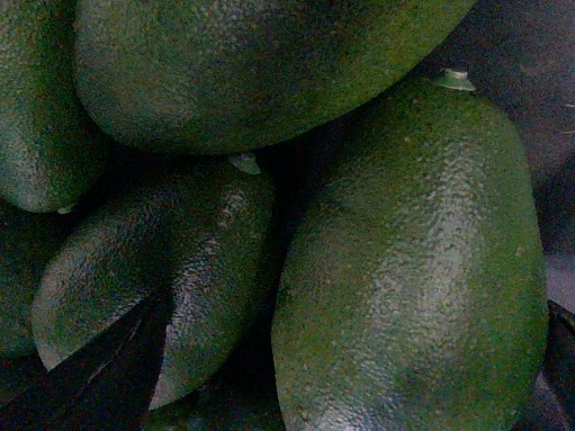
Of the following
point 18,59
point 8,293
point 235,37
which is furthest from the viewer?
point 8,293

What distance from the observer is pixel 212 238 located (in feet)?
0.327

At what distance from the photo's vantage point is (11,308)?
12.4 centimetres

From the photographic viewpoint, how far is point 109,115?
0.284ft

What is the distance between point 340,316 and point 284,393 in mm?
25

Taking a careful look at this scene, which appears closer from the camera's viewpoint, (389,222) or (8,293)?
(389,222)

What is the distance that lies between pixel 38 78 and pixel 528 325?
104 millimetres

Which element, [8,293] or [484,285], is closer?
[484,285]

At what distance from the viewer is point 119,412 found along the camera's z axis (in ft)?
0.269

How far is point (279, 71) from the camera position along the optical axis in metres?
0.067

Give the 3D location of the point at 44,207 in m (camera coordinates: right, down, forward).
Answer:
(-0.058, -0.002, 0.110)

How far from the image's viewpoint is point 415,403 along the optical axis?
0.077 meters

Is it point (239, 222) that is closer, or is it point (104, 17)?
point (104, 17)

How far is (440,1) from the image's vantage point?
0.062m

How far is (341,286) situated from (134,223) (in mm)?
50

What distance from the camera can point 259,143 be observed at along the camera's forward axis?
0.282 ft

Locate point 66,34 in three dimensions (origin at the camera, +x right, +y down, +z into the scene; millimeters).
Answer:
(-43, -35, 88)

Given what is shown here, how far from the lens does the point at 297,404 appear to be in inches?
3.50

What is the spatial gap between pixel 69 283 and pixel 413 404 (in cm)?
7.8

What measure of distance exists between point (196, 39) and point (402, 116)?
3.6 centimetres

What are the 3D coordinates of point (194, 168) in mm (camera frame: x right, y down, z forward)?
(-21, -11, 102)

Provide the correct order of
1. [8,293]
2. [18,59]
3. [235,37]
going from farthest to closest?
[8,293], [18,59], [235,37]

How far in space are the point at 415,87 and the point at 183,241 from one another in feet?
0.189
